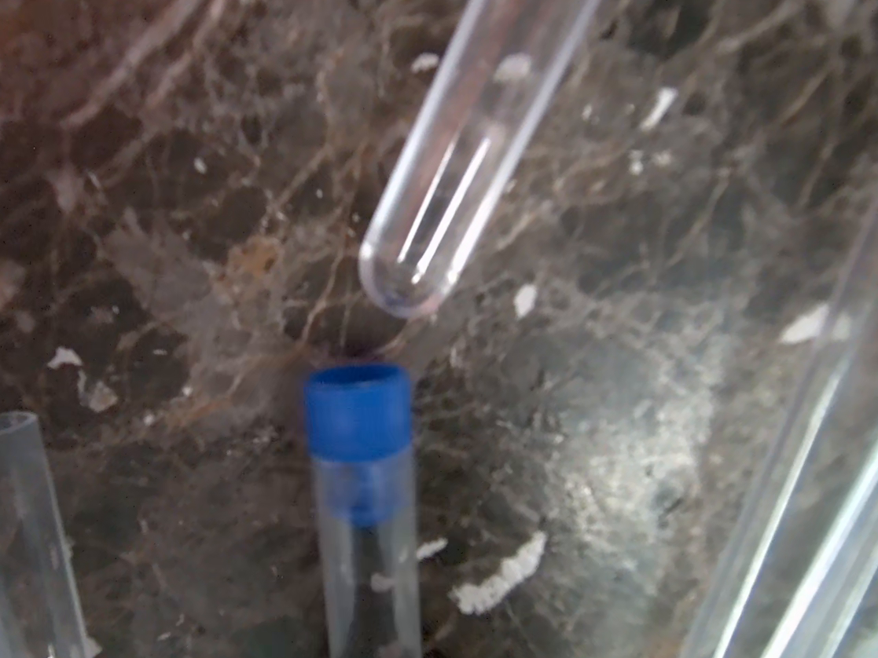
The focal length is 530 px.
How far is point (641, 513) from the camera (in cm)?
8.5
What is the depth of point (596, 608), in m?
0.089
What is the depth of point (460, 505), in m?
0.087
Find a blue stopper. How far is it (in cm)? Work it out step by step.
Pixel: (356, 397)
Edges: (305, 417), (409, 410)
Span in pixels = sqrt((409 - 305)^2 + (417 - 410)^2) = 104 px
Physical span ≈ 1.5 cm
Depth = focal length * physical span / span in pixels = 530 * 1.5 / 104 = 7.6 cm
